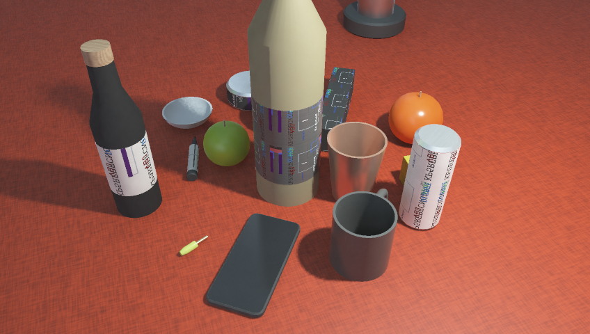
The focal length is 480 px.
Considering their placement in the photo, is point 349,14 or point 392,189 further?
point 349,14

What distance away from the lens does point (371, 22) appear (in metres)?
1.023

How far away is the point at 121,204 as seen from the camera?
2.056 ft

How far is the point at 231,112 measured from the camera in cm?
82.7

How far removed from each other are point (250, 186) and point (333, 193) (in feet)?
0.390

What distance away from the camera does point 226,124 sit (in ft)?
2.271

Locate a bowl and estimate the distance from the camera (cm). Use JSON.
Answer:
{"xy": [187, 112], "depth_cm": 81.9}

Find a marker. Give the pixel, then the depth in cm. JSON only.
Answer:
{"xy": [193, 161], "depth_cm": 70.5}

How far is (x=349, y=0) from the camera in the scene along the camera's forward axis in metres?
1.205

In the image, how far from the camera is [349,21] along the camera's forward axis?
104.8cm

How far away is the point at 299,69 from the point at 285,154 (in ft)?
0.388

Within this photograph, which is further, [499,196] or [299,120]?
[499,196]

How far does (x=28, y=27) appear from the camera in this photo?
107.8 centimetres

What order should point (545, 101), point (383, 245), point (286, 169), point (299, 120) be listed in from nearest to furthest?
point (383, 245) < point (299, 120) < point (286, 169) < point (545, 101)

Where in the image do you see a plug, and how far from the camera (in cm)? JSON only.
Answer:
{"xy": [192, 245], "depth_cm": 59.2}

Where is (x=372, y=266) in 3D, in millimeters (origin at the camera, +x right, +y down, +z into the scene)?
(88, 113, 548)

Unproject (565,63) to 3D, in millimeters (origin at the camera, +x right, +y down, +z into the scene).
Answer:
(537, -205, 963)

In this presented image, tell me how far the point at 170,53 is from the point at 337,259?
0.625m

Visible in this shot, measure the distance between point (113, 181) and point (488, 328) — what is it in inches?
18.38

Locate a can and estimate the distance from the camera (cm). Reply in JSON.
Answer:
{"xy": [428, 175], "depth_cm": 56.2}

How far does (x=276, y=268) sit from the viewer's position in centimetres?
56.7
